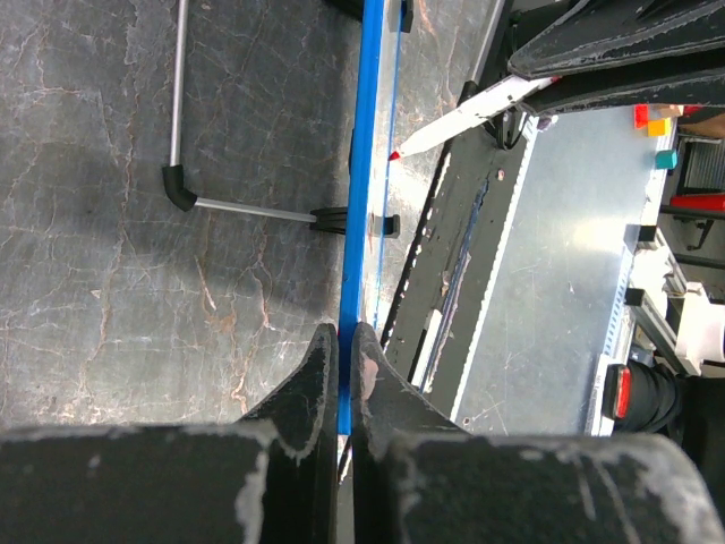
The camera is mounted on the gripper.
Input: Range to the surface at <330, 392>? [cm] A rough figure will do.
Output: 9 cm
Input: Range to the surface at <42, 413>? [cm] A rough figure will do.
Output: 23 cm
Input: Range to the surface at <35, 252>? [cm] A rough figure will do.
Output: 22 cm
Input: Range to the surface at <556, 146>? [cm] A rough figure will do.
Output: 58 cm
